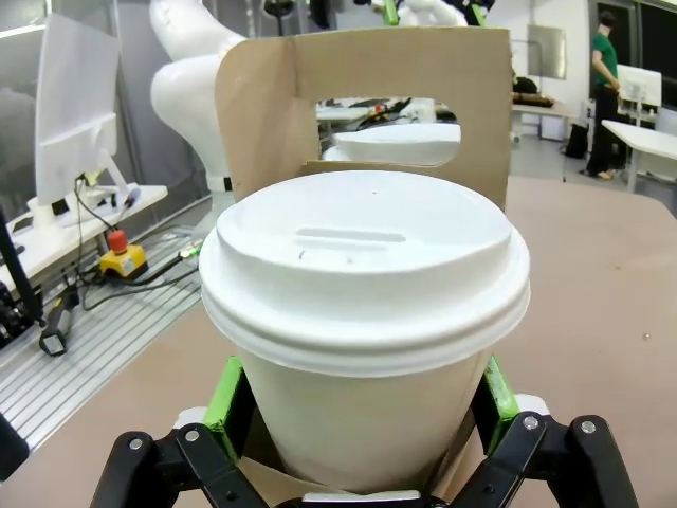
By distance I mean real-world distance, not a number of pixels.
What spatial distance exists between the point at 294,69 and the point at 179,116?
18.82 inches

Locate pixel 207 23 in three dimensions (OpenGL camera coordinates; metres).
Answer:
(-0.229, 0.419, -0.564)

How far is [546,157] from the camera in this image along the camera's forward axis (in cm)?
396.3

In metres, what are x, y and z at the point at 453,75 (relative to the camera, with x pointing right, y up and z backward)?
(0.043, 0.069, -0.129)

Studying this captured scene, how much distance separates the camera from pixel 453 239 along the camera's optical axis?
75 mm

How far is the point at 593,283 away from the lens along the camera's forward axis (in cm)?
34.9

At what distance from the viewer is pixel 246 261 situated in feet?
0.24

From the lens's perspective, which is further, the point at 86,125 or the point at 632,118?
the point at 632,118

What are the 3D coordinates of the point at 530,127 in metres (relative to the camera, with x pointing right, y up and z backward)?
(2.778, 1.937, -4.876)

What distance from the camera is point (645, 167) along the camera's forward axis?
1.05 meters

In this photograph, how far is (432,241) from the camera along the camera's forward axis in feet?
0.24

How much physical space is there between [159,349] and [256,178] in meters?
0.25

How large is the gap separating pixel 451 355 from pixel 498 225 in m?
0.03

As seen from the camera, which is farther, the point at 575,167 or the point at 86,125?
the point at 575,167

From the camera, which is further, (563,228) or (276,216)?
(563,228)

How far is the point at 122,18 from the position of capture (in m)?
2.58

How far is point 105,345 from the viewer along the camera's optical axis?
0.56 m

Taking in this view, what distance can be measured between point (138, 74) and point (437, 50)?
3.83 metres

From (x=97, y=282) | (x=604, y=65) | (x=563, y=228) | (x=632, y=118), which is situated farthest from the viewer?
(x=632, y=118)

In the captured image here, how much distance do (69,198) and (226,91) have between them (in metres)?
1.06

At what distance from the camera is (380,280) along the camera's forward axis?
6.7cm

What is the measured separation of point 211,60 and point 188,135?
13.0 centimetres

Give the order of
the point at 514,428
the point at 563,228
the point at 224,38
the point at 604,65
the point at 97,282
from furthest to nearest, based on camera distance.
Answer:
1. the point at 604,65
2. the point at 97,282
3. the point at 224,38
4. the point at 563,228
5. the point at 514,428
